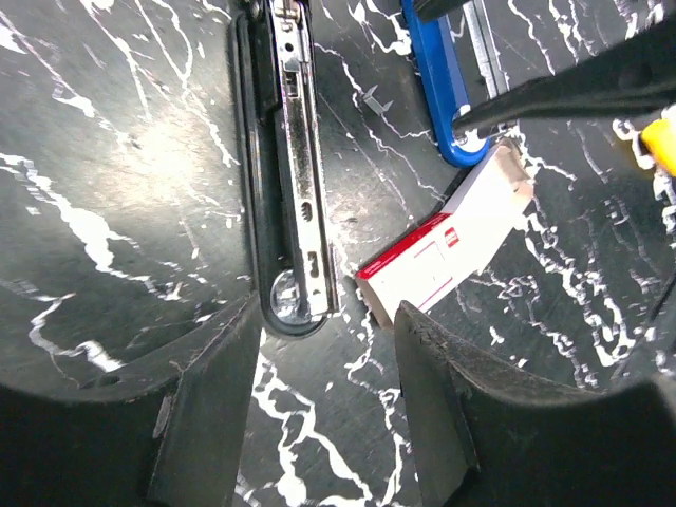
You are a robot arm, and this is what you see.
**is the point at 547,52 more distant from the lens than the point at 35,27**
yes

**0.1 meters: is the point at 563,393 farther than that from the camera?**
no

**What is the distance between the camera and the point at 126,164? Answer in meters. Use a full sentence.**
The distance between the lens and the point at 126,164 is 0.177 meters.

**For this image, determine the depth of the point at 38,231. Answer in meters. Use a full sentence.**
The point at 38,231 appears at a camera distance of 0.165 meters.

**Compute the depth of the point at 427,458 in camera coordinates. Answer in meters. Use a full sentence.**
Looking through the camera, the point at 427,458 is about 0.096 meters away.

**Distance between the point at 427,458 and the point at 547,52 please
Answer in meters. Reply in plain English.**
Straight-line distance, the point at 427,458 to the point at 547,52: 0.299 meters.

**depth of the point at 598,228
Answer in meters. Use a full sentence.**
The distance from the camera to the point at 598,228 is 0.321 meters.

